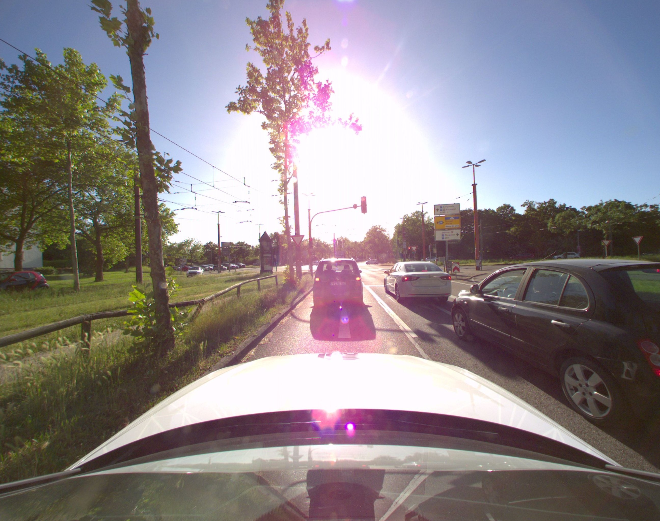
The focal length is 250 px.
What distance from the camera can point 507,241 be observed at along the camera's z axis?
195ft

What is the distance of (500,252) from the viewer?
6307 cm

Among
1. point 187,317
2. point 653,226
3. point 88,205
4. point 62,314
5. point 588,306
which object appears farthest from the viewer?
point 653,226

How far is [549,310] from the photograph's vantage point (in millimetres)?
2781

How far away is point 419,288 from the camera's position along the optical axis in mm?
8139

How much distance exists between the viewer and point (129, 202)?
928 inches

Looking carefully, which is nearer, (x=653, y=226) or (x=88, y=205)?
(x=88, y=205)

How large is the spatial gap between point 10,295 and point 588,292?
61.5 feet

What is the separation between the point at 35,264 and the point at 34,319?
51.4 metres

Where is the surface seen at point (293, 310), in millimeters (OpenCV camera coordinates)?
(-1268, 1562, 7555)

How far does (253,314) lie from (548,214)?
7915 centimetres

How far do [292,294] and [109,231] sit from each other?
34760 mm

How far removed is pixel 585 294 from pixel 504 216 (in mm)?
75350

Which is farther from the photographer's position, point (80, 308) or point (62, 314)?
point (80, 308)

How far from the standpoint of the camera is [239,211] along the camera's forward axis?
892 inches

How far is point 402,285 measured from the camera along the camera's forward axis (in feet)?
27.8

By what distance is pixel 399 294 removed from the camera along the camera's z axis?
8701mm

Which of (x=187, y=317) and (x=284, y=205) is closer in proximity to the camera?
(x=187, y=317)

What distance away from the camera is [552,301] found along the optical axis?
10.4 ft

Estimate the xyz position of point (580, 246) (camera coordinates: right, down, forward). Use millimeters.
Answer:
(52462, -2535, 52578)

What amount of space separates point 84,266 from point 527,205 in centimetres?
9106

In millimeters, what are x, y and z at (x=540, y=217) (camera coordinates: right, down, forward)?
(53228, -10629, 63871)

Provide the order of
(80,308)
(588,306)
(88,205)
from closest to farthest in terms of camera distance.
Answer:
(588,306)
(80,308)
(88,205)
